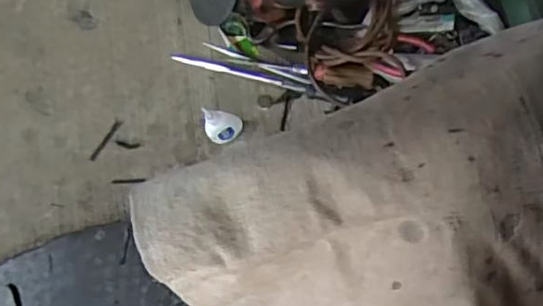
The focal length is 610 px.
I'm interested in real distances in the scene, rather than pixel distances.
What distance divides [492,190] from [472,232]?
0.071 feet

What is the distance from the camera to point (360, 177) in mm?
274

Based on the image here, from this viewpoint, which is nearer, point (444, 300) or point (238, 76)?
point (444, 300)

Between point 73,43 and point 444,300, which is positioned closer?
point 444,300

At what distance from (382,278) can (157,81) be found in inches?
20.95

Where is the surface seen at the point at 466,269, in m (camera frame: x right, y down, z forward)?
(0.089, 0.053, 0.267)

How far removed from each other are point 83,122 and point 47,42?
0.11m

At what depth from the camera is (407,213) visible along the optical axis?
27.0cm

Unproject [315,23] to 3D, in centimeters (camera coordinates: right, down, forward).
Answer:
(5.1, -14.8, 69.1)

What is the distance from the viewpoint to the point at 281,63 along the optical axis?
2.437 ft

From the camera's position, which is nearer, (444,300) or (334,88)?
(444,300)

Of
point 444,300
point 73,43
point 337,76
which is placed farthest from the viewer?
point 73,43

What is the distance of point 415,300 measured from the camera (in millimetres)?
287

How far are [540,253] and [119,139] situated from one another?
58.5 cm

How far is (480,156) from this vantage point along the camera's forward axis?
0.884ft

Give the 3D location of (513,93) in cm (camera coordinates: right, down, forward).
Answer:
(11.7, -2.9, 28.3)

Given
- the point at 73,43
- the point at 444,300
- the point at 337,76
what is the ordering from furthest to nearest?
1. the point at 73,43
2. the point at 337,76
3. the point at 444,300

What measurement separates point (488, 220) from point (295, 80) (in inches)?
18.59

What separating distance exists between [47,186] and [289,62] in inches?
12.92

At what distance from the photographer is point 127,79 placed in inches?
30.27

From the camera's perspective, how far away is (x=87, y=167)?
765 mm

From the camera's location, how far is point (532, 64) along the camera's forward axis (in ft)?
0.96

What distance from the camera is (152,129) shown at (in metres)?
0.75
